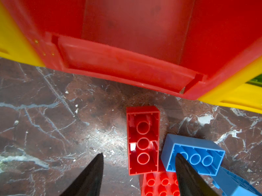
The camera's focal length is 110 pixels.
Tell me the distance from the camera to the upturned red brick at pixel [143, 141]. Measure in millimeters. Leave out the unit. 114
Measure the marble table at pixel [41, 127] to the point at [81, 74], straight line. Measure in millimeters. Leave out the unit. 82
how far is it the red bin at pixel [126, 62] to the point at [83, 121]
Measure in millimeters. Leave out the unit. 84
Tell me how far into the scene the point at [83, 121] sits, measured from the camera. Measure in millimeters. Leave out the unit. 124
